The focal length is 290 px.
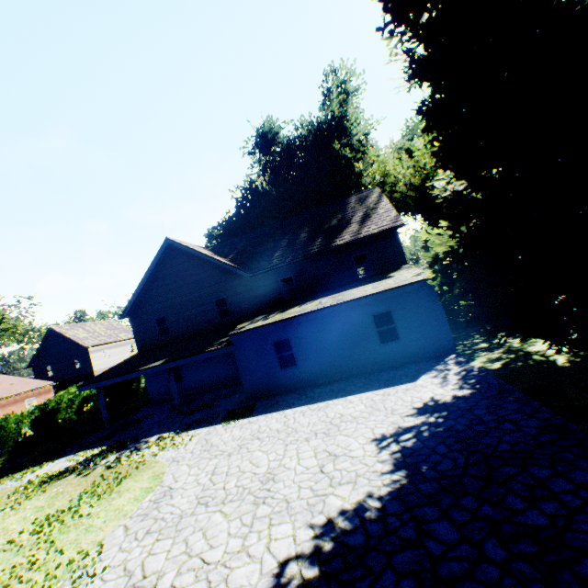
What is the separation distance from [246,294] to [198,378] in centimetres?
704

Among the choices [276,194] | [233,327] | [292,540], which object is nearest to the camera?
[292,540]

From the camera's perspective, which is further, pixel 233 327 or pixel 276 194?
pixel 276 194

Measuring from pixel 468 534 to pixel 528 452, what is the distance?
2.29m

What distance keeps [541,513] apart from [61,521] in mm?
10770

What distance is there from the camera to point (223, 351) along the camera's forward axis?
15.3 m

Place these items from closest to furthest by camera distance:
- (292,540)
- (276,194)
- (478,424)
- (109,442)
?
(292,540) < (478,424) < (109,442) < (276,194)

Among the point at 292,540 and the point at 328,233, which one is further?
the point at 328,233

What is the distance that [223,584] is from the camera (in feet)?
14.5

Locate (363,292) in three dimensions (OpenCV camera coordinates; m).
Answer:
(3.38, -0.07, 14.33)

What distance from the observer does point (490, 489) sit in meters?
4.78

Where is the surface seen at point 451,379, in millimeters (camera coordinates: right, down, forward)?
(5271, 2874, 9836)

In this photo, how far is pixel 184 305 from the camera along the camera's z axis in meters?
21.4

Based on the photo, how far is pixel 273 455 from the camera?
8.14 m

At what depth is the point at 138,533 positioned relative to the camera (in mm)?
6344

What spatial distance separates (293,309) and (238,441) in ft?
25.1

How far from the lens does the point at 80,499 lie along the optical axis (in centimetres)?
880

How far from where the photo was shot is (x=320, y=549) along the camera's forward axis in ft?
15.0

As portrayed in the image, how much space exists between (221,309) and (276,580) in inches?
689

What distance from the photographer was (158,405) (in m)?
20.5

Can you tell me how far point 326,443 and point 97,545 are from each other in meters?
5.50

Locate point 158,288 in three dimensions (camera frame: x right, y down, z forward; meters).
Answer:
(-10.07, -0.44, 21.84)
